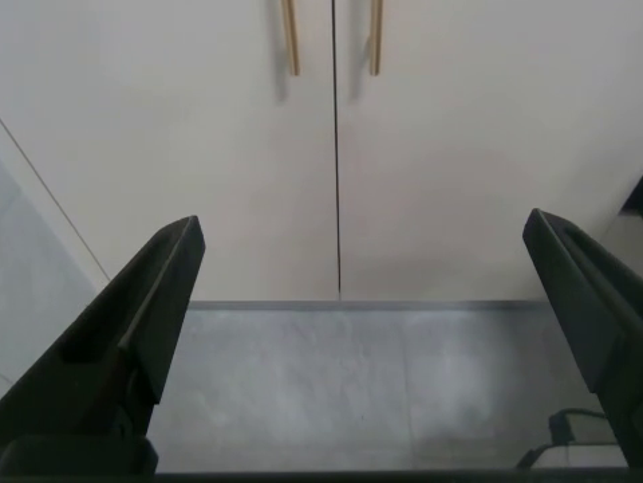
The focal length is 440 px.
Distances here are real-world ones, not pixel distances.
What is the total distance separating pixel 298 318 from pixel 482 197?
0.442m

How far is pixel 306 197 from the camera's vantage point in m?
0.595

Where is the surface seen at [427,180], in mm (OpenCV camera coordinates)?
(141, -81, 572)

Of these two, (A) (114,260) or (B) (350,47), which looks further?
(A) (114,260)

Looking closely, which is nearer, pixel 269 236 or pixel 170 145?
pixel 170 145

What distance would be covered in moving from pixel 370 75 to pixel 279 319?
545 millimetres

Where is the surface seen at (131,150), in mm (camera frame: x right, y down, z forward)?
(-231, -110, 535)

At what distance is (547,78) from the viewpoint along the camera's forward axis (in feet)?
1.513

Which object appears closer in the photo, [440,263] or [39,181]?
[39,181]

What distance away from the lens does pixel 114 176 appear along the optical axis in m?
0.566

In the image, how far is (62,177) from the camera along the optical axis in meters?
0.567

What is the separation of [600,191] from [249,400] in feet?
2.114

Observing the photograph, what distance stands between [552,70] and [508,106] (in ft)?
0.182

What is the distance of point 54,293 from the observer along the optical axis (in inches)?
25.29

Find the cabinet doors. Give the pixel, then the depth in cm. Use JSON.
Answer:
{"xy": [335, 134], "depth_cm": 51.9}

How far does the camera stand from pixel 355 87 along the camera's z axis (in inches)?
18.62

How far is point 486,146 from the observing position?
530 millimetres

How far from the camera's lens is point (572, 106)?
0.486 m
